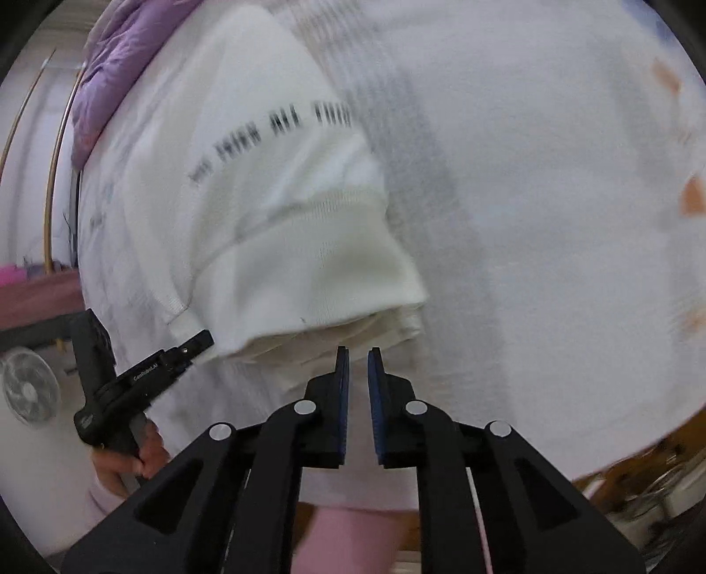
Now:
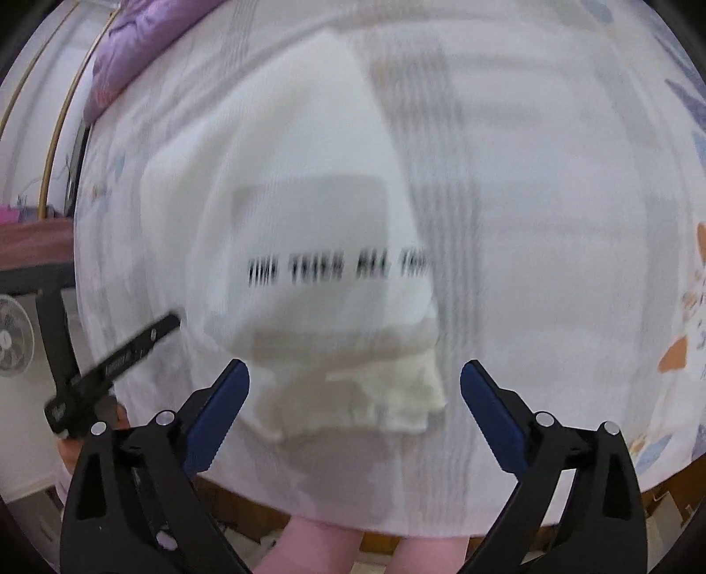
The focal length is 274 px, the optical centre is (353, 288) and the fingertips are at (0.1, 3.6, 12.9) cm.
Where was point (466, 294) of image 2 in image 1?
[424, 159]
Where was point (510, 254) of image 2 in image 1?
[457, 115]
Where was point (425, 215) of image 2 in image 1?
[364, 107]
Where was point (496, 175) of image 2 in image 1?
[420, 58]
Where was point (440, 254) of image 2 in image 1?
[386, 131]
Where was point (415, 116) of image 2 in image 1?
[339, 42]
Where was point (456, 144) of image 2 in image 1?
[378, 49]
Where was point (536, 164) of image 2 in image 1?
[457, 44]
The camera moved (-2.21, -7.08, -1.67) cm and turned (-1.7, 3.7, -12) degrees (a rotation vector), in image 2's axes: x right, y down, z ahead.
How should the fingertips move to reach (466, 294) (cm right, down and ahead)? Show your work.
In image 1: (424, 159)
Lens distortion: too large to triangulate
Estimated depth ≈ 15.5 cm
Right of the camera ≈ 6.8 cm
Down from the camera ≈ 0.3 cm
Offset = (right, down, depth) − fingertips = (6.8, 0.3, 15.5) − (0.1, 3.6, 12.9) = (6.7, -3.3, 2.6) cm
Between the fingers? no
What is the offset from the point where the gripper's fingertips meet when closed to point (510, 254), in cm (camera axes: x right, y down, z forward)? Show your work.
In image 1: (457, 115)
Lens distortion: too large to triangulate
Estimated depth ≈ 14.3 cm
Right of the camera ≈ 9.4 cm
Down from the camera ≈ -2.1 cm
Offset = (right, down, depth) − fingertips = (9.4, -2.1, 14.3) − (0.1, 3.6, 12.9) = (9.3, -5.7, 1.4) cm
Between the fingers? no
